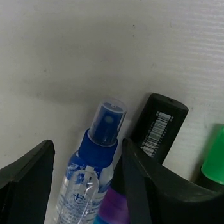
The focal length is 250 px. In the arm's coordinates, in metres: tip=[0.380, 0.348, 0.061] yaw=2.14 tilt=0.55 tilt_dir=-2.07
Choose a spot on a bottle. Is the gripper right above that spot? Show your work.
Bottle: pixel (82, 186)
Where the gripper would land: (90, 139)
Gap right in the image ≈ -0.005 m
Gap up in the image ≈ -0.034 m
Image right, in the arm's axes = (cos(yaw), sin(yaw)) = (cos(2.14), sin(2.14)) = (-0.539, 0.842)
Image up, in the arm's axes = (-sin(yaw), cos(yaw)) = (-0.842, -0.539)
Move = gap right × image right + gap up × image up = -0.005 × (-0.539, 0.842) + (-0.034) × (-0.842, -0.539) = (0.031, 0.014) m
Target = tip + move = (0.380, 0.348) + (0.031, 0.014) = (0.411, 0.362) m
Distance to move = √(0.031² + 0.014²) = 0.034 m
Lined up (within 0.02 m)? 0.034 ≥ 0.02, so no
